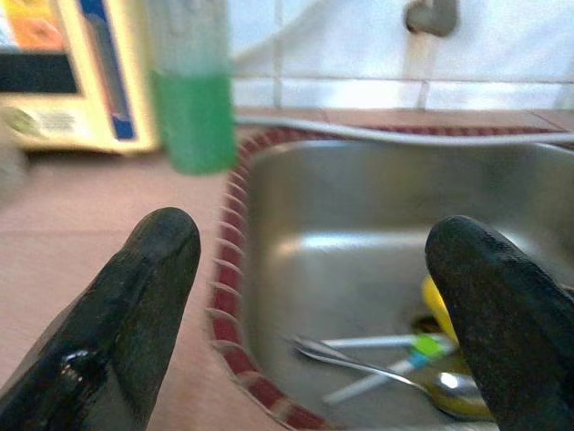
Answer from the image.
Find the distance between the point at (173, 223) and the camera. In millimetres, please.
Maybe 92 mm.

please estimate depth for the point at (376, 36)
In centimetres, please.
The point at (376, 36) sits about 42.9 cm away.

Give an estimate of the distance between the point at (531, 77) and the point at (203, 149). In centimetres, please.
Straight line: 44.1 cm.

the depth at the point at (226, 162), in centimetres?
The camera is 31.6 cm from the point at (226, 162).

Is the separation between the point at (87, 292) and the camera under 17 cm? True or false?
true

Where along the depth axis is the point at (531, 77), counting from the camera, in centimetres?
Roughly 47.0 cm.

